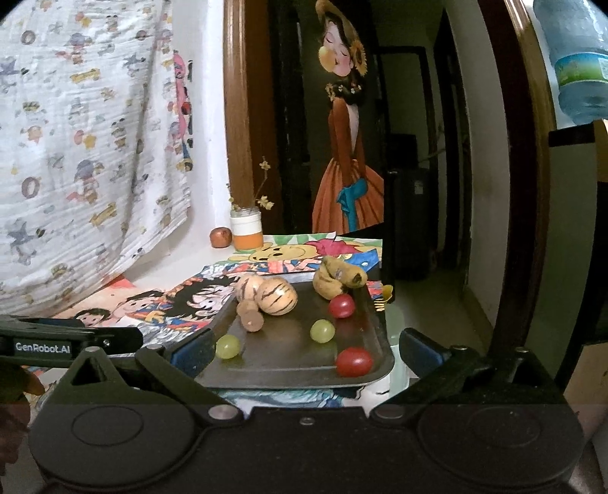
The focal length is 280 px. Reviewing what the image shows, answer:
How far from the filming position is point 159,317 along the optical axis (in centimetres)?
38.4

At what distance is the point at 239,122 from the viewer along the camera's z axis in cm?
76.5

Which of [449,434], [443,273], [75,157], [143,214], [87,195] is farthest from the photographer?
[443,273]

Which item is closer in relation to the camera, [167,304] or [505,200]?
[167,304]

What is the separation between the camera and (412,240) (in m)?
2.06

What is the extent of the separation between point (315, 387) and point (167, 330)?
0.24 m

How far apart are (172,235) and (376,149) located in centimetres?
115.9

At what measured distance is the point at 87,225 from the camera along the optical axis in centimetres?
40.8

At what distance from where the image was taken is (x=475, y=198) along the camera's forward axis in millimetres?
1452

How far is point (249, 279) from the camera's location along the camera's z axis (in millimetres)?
404

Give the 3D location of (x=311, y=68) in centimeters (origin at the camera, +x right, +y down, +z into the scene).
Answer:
(1.6, -82.5, 100.8)

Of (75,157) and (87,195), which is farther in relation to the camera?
(87,195)

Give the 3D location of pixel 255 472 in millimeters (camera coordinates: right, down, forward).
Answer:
(-9, 36, 39)

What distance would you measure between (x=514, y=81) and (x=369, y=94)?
88.3cm

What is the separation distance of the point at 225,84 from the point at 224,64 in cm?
8.0

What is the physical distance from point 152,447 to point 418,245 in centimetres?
222.7

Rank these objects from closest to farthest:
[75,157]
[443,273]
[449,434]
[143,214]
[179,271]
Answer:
[449,434] < [75,157] < [143,214] < [179,271] < [443,273]

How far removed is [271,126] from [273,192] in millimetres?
244

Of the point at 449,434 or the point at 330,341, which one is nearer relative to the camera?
the point at 449,434

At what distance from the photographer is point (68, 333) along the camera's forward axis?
0.12 meters

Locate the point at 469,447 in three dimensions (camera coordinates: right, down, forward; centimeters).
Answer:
(3.1, 3.5, 3.9)

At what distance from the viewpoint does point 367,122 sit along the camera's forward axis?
1.33 meters

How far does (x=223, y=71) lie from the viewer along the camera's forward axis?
2.368 ft
